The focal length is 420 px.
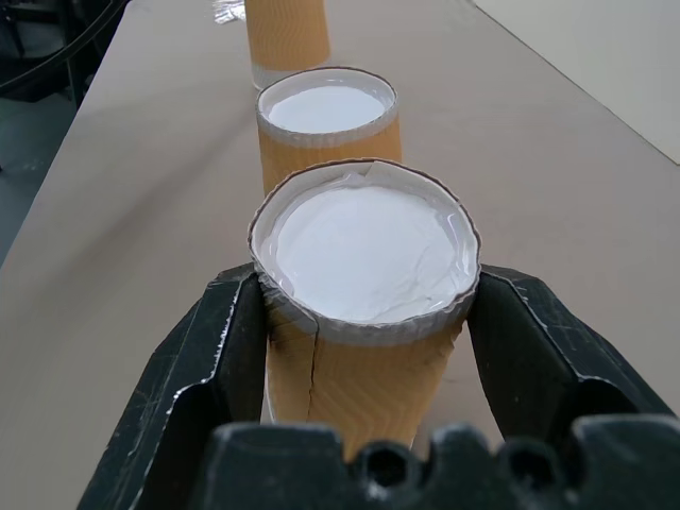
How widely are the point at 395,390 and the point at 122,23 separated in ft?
1.794

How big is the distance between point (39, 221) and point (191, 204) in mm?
87

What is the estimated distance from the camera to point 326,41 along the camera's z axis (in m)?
0.334

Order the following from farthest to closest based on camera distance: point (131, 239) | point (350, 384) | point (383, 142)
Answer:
point (131, 239), point (383, 142), point (350, 384)

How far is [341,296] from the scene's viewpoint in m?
0.085

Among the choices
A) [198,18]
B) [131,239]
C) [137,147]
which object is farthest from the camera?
[198,18]

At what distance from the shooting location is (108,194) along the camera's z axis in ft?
0.840

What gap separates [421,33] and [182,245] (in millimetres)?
344

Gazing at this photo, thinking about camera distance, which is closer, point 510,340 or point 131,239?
point 510,340

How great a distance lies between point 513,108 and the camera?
0.314m

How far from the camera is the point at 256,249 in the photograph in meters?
0.096

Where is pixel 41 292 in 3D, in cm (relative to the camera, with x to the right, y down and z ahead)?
(-14.3, 1.9, 20.2)

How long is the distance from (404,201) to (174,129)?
25.3cm

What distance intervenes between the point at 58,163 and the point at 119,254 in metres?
0.116

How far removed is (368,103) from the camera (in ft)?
0.514

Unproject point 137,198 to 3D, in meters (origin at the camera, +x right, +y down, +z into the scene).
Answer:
(-0.119, -0.033, 0.252)

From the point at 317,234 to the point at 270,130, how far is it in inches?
2.62

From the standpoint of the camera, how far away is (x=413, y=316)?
0.080 meters

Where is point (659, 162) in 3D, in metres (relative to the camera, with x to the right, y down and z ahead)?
(0.203, -0.057, 0.261)

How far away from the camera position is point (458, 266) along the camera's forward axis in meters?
0.091

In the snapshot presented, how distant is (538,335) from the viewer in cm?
6.8

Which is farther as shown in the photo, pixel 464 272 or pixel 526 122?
pixel 526 122
